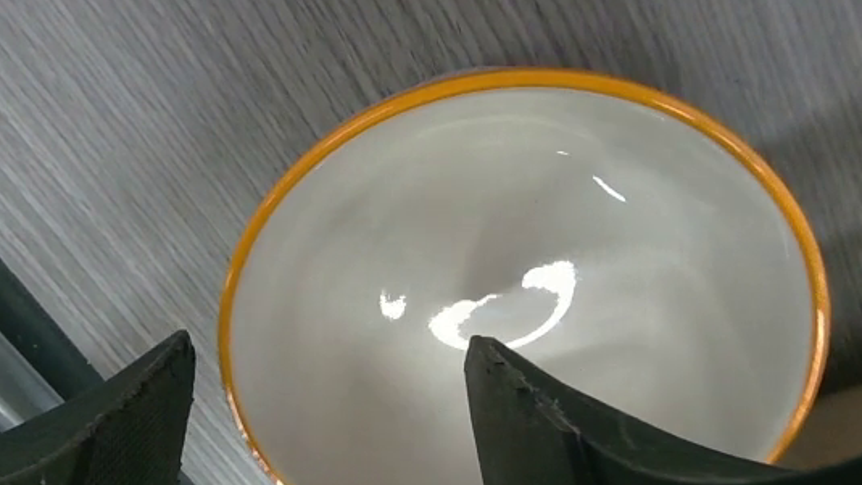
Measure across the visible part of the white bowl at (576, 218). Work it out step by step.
True size ≈ 12.2 cm
Opposite edges: (240, 423), (786, 191)
Size in pixels = √((786 - 240)² + (423 - 191)²) = 593 px
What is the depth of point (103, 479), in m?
0.090
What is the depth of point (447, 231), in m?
0.156
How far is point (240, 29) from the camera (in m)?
0.148
